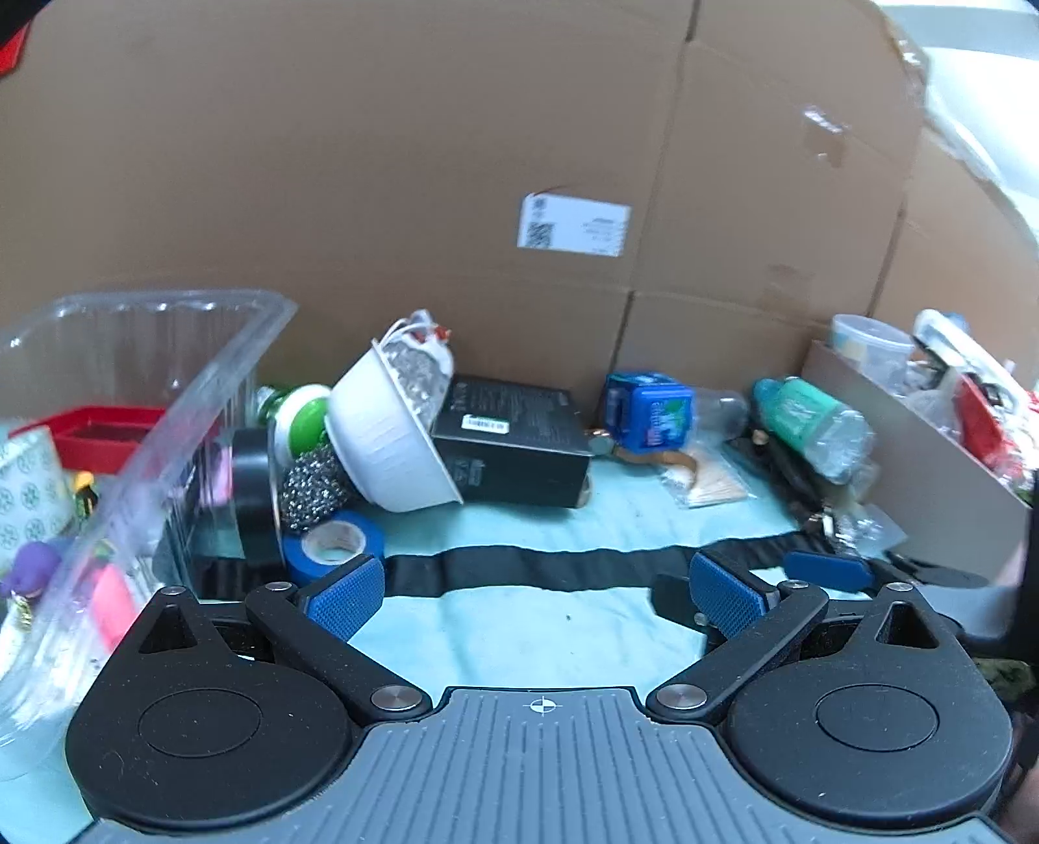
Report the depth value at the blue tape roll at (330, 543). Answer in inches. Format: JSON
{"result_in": 10}

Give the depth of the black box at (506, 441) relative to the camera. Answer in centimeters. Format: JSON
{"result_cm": 30}

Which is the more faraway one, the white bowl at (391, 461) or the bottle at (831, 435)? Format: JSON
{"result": "bottle"}

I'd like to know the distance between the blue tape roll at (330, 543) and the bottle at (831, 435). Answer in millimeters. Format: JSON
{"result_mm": 366}

